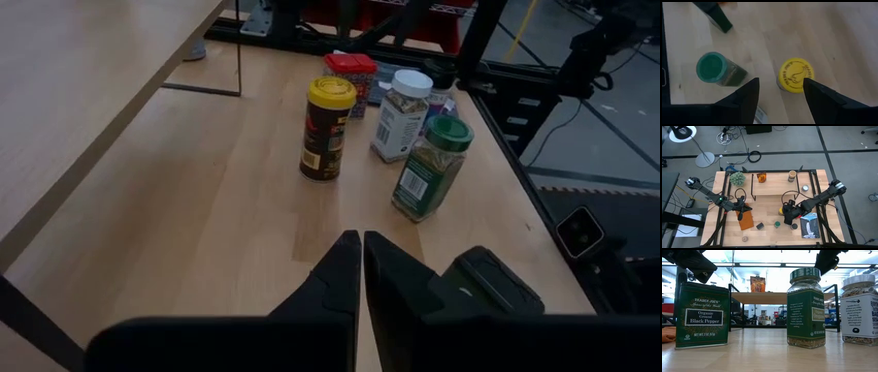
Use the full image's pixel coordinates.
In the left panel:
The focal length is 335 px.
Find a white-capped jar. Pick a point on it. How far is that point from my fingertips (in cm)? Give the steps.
Where the fingertips would meet: pixel (363, 247), depth ≈ 11.0 cm
White-capped jar: pixel (401, 100), depth ≈ 37.8 cm
Forward = object depth − fingertip depth = 37.8 − 11.0 = 26.8 cm
Right of the fingertips ≈ 6.8 cm
Down from the fingertips ≈ -11.9 cm
Total distance = √(forward² + right² + down²) = √(26.8² + 6.8² + (-11.9)²) = 30.1 cm
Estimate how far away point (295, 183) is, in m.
0.38
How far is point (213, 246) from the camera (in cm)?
30.2
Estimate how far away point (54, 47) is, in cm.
23.0
